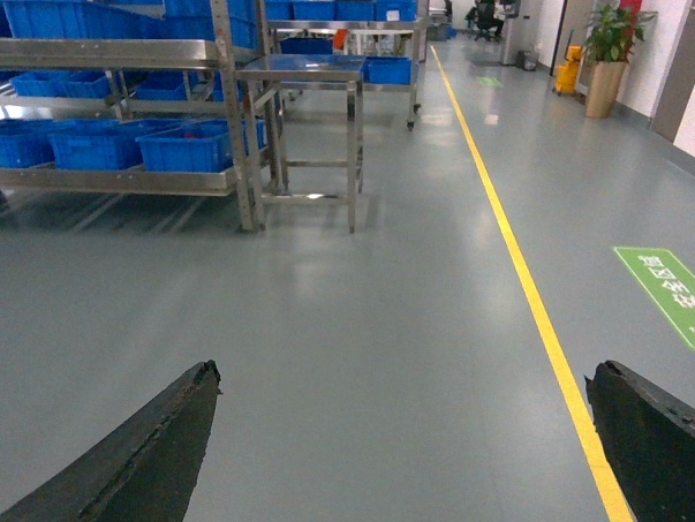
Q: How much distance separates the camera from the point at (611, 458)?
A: 3.6 inches
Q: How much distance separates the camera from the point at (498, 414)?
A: 53.1 inches
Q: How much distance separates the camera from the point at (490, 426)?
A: 51.4 inches
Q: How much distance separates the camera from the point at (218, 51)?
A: 76.5 inches
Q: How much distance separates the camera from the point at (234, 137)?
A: 84.2 inches
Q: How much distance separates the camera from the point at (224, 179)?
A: 83.2 inches
